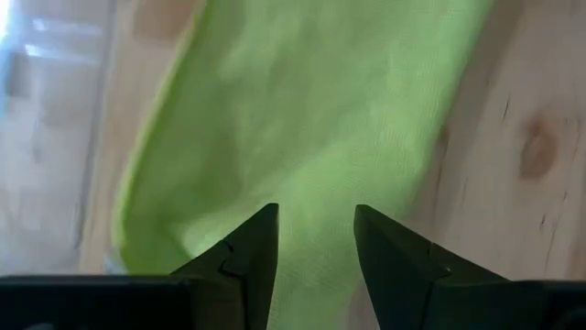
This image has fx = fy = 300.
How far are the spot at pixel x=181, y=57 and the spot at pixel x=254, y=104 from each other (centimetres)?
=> 4.9 centimetres
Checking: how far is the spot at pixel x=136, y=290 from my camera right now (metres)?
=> 0.035 metres
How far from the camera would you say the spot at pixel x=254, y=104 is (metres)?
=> 0.162 metres
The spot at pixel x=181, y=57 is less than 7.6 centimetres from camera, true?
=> no
